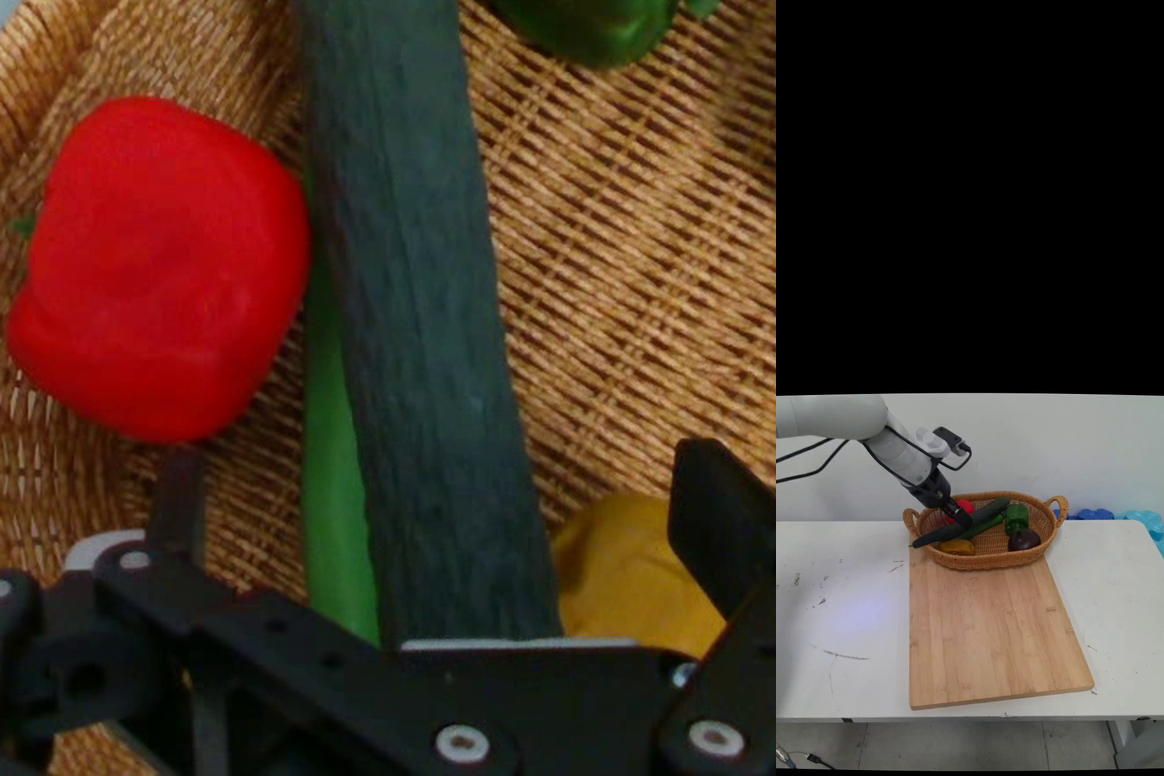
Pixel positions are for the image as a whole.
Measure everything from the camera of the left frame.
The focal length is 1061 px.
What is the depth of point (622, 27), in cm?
26.6
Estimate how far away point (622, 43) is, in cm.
27.4
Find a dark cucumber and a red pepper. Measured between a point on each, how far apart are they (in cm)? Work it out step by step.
Dark cucumber: at (412, 284), depth ≈ 21.6 cm
Red pepper: at (159, 266), depth ≈ 22.9 cm
Difference in the image plane ≈ 5.3 cm
Depth difference = 22.9 - 21.6 = 1.3 cm
Total distance = sqrt(difference in the image plane^2 + depth difference^2) = sqrt(5.3^2 + 1.3^2) = 5.5 cm
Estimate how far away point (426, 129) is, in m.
0.224
